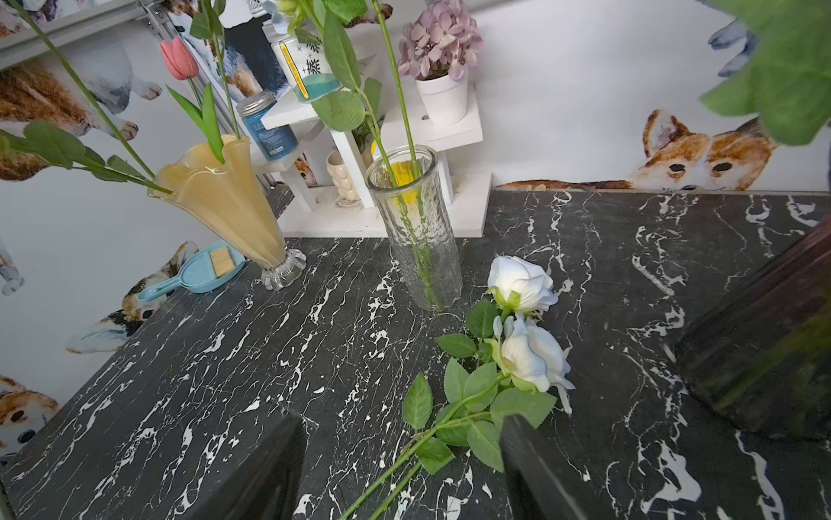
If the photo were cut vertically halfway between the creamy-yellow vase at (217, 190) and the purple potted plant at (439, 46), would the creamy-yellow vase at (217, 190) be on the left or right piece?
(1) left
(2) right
1
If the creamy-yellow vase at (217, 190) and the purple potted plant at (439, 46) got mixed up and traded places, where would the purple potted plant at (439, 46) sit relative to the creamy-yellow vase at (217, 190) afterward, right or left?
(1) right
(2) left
2
